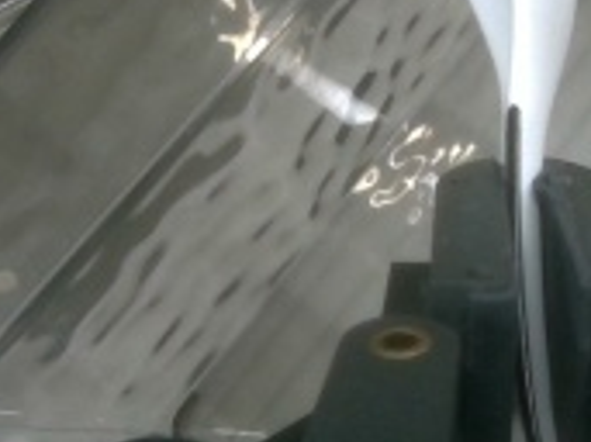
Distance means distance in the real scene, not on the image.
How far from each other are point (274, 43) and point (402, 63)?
5.3cm

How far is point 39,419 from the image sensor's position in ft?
0.478

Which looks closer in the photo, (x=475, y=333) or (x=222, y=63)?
(x=475, y=333)

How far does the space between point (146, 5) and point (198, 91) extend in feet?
0.116

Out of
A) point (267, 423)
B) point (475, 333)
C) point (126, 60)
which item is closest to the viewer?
point (475, 333)

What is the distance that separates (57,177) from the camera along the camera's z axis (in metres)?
0.177

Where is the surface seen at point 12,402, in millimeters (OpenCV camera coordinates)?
(-45, 29, 138)

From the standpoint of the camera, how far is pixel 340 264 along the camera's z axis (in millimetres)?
197

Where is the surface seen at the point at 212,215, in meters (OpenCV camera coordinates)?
(-0.015, -0.001, 0.154)

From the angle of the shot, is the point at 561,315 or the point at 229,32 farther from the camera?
the point at 229,32

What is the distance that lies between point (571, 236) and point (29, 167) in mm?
125

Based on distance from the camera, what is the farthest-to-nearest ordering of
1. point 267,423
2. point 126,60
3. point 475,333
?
point 267,423 → point 126,60 → point 475,333

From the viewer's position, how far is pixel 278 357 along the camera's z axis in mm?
195

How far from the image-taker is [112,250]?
135 millimetres

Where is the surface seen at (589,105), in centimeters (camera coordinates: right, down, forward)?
(7.8, -3.1, 18.8)

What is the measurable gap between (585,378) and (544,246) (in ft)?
0.060

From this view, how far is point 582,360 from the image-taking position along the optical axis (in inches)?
2.79

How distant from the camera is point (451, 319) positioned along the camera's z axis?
0.073 metres

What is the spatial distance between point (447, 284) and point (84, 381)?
0.319 feet

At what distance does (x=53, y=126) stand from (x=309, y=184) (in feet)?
0.181

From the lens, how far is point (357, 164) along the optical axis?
0.194 meters

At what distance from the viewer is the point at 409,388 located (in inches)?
2.48
